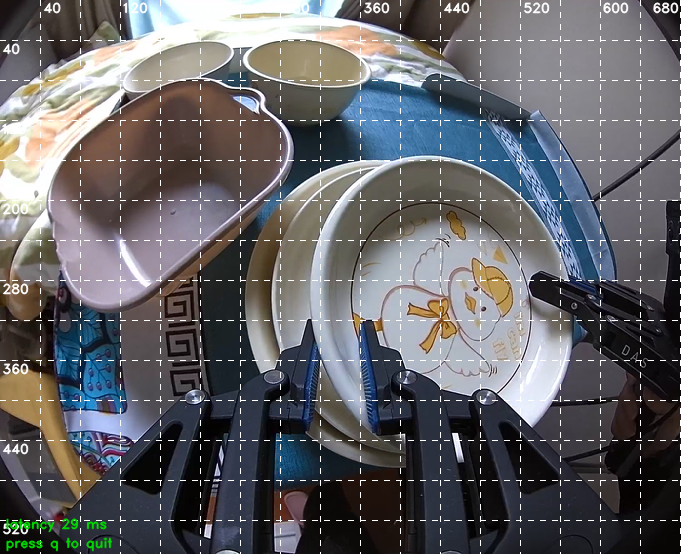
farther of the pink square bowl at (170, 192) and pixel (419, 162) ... the pink square bowl at (170, 192)
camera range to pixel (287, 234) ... 13.8 cm
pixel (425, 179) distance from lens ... 15.5 cm
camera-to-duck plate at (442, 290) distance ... 14.3 cm
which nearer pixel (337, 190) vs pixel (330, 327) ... pixel (330, 327)
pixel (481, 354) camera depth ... 13.1 cm
